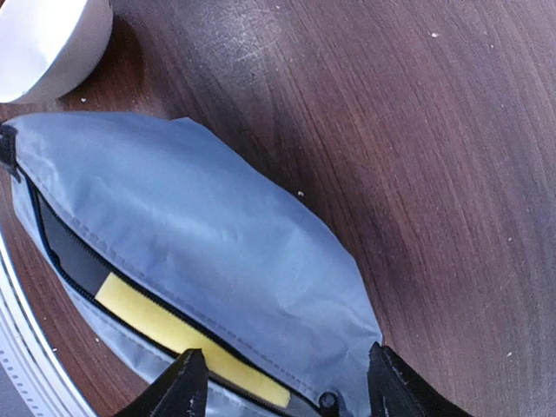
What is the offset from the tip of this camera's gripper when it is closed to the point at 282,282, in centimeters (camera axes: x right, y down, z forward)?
(-0.2, -2.8, 1.0)

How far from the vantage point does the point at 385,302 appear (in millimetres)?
182

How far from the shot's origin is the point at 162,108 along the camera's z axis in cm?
18.0

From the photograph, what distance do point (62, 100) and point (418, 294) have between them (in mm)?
310

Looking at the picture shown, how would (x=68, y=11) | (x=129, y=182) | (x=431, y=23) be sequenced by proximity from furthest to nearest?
(x=431, y=23)
(x=68, y=11)
(x=129, y=182)

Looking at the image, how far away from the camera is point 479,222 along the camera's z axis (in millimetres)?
175

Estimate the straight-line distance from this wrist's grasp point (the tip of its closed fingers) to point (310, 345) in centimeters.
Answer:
1.4

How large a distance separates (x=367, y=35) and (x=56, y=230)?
0.204m

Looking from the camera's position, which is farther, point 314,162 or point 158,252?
point 314,162

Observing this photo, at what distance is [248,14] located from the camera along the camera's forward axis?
17.3 cm

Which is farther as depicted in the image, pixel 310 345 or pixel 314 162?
pixel 314 162

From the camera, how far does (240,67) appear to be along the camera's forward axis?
0.578 ft

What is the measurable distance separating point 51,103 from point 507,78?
369mm

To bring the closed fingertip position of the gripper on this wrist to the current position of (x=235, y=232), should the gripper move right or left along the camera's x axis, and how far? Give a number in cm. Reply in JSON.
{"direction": "left", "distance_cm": 1.7}

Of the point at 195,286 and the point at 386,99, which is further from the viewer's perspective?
the point at 386,99

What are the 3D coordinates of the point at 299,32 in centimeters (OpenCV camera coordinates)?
(1.1, -11.6, 17.3)

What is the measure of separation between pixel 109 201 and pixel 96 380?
0.750 ft

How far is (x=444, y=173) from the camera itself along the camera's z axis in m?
0.174

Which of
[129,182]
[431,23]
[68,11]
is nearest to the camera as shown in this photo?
[129,182]

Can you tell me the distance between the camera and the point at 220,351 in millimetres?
90

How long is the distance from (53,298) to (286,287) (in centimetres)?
22.9

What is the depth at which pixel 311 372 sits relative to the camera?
100 mm

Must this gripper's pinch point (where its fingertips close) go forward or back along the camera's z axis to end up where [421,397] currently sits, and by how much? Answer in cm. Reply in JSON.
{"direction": "back", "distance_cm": 3.4}

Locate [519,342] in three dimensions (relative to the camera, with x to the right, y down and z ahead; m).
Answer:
(0.206, 0.118, 0.179)

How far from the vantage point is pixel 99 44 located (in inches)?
5.85

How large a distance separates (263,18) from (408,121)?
119 mm

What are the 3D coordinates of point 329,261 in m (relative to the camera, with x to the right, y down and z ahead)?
(0.018, 0.021, 0.109)
